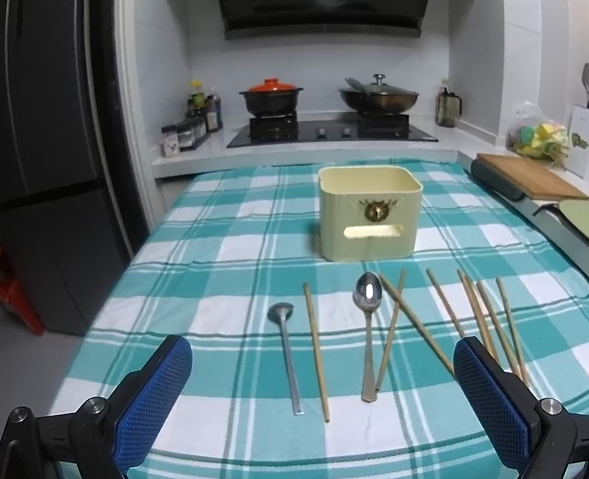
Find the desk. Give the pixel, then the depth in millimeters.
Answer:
(202,238), 605 millimeters

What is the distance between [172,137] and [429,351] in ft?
3.214

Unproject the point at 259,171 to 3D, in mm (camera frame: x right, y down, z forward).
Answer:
(-106, -205, 934)

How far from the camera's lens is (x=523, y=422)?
54mm

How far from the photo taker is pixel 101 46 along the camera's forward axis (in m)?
0.674

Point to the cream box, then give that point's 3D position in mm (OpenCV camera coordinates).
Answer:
(370, 213), at (113, -40, 459)

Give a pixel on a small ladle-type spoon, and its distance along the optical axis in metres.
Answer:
(286, 355), 0.350 metres

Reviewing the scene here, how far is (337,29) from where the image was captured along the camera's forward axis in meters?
1.166

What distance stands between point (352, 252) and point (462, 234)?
24.6cm

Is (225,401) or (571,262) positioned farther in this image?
(571,262)

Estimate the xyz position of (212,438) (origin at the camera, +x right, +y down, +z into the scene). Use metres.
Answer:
(-0.085, 0.194, 0.257)

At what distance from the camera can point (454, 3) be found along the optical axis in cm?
102.5

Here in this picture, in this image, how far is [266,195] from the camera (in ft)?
2.543

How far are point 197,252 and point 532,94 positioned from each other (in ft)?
4.128

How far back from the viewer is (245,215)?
0.691 m

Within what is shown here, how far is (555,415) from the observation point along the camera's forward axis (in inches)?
2.03

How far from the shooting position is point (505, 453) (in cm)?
5.6

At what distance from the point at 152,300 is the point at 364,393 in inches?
13.51

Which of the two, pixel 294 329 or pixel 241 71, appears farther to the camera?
pixel 241 71

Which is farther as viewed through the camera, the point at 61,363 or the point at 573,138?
the point at 61,363
